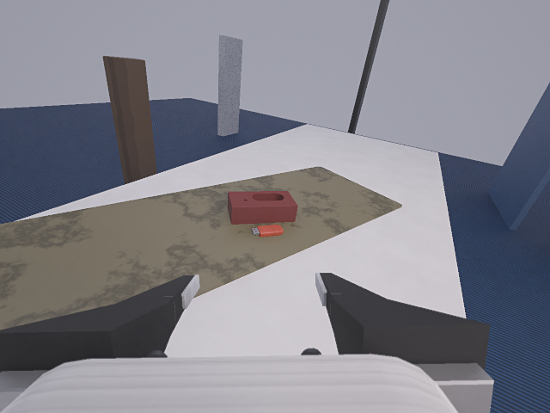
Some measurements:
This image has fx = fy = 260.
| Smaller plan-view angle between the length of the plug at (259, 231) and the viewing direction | 68 degrees |
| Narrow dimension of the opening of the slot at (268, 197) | 0.026 m |
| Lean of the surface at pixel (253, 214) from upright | 0 degrees |
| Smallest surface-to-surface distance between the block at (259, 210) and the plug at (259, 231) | 0.017 m |
